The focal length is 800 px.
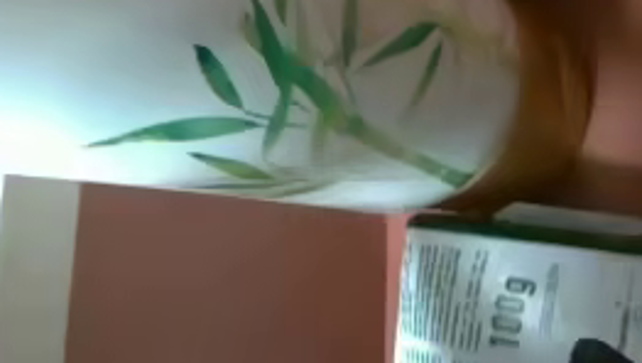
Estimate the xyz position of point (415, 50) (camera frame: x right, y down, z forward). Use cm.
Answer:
(1.3, -1.9, 11.4)

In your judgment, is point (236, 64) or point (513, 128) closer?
point (236, 64)

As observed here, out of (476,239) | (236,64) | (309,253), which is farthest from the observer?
(309,253)

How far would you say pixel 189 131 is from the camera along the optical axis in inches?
3.73

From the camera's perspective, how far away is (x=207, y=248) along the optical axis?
0.446 ft

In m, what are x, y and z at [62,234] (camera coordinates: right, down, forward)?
(-0.038, 0.008, 0.116)

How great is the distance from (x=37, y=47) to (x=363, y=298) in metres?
0.101

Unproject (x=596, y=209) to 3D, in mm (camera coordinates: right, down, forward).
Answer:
(49, 5, 146)

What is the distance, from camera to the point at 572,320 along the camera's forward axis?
0.116m

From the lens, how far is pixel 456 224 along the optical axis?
0.134m

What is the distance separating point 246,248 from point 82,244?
3.3 centimetres

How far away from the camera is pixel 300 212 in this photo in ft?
0.507

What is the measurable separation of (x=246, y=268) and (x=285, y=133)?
45 mm

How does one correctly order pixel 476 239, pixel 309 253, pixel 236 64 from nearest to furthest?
pixel 236 64 < pixel 476 239 < pixel 309 253

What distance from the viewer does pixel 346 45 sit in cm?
10.5

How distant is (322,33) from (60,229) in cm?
4.9

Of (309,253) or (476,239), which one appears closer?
(476,239)

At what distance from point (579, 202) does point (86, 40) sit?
100 millimetres

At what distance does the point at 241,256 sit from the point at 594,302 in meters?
0.059

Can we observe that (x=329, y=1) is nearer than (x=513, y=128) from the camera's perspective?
Yes

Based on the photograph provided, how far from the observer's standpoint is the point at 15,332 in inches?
4.31

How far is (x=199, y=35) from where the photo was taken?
0.089 meters

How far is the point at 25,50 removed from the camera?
0.252ft
